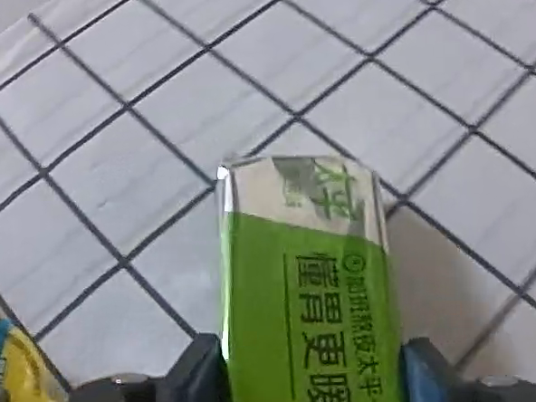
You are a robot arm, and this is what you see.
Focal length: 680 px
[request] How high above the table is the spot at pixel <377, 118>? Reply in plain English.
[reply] Measured up from the table, the spot at pixel <377, 118> is at 0.0 cm.
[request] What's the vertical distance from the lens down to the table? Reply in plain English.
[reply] The lens's height over the table is 18.6 cm.
